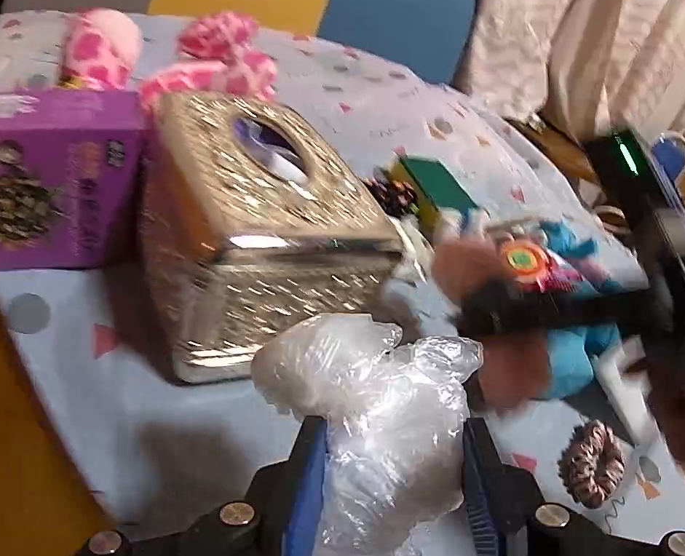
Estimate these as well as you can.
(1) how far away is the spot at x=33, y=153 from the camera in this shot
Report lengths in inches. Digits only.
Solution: 7.9
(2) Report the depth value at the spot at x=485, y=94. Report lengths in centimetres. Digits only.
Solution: 109.2
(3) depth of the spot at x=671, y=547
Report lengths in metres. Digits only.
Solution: 0.051
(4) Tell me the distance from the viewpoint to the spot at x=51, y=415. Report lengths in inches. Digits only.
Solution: 7.4
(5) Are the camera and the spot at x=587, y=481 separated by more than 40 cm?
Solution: No
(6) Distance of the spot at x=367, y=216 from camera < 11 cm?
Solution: No
